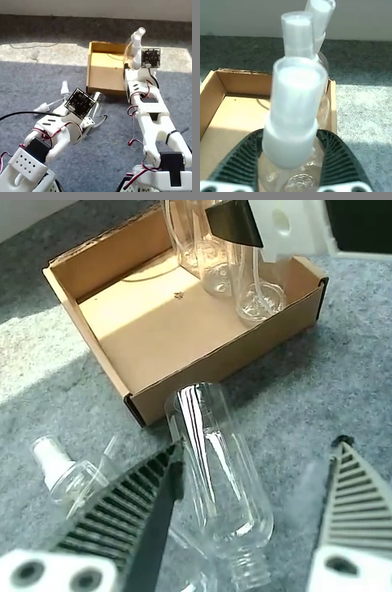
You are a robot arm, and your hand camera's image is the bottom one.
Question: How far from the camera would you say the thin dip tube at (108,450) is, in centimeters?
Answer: 24.6 centimeters

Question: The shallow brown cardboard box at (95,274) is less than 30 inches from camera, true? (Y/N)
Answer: Y

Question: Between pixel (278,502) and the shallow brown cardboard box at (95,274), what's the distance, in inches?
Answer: 9.1 inches

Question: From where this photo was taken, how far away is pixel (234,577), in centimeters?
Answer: 19.7 centimeters

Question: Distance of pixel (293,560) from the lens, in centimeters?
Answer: 19.7 centimeters

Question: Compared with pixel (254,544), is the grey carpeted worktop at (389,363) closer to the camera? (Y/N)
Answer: N

